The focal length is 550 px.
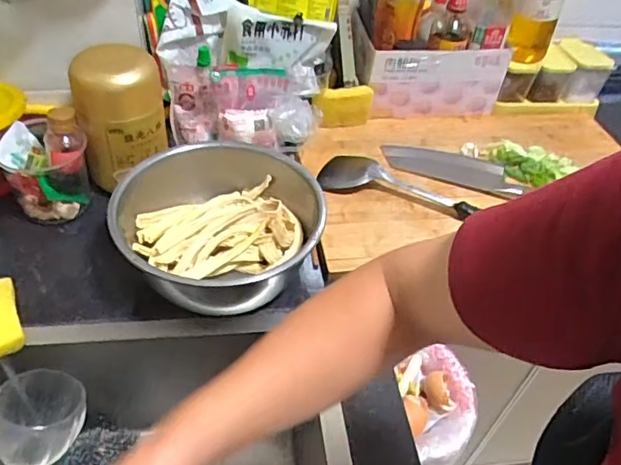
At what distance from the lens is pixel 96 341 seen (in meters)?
0.61

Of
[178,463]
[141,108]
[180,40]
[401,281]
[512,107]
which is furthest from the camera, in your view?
[512,107]

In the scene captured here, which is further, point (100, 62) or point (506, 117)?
point (506, 117)

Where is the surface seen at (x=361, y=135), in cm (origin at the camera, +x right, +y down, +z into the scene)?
(8.7, -16.7, 94.0)

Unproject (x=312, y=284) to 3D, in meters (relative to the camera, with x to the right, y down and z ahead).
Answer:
(0.002, 0.068, 0.717)

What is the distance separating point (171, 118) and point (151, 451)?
564 millimetres

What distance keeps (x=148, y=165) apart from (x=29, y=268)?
244 millimetres

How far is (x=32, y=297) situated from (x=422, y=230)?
547mm

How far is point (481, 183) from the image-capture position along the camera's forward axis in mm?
821

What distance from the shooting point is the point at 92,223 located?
0.77 metres

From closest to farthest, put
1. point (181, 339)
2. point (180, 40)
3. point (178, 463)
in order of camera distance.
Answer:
1. point (178, 463)
2. point (181, 339)
3. point (180, 40)

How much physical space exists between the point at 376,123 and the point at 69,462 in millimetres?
681

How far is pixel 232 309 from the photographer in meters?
0.63

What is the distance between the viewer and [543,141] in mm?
932

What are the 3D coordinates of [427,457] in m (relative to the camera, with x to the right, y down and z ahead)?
(0.129, 0.247, 0.602)

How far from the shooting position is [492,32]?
0.88 metres

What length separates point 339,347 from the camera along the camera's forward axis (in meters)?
0.38

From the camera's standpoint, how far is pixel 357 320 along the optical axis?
380mm

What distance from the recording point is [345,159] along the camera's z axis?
848 mm

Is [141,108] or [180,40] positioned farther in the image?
[180,40]

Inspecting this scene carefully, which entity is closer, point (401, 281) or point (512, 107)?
point (401, 281)

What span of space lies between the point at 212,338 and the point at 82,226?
0.28 metres

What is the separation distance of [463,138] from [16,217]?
2.398 ft
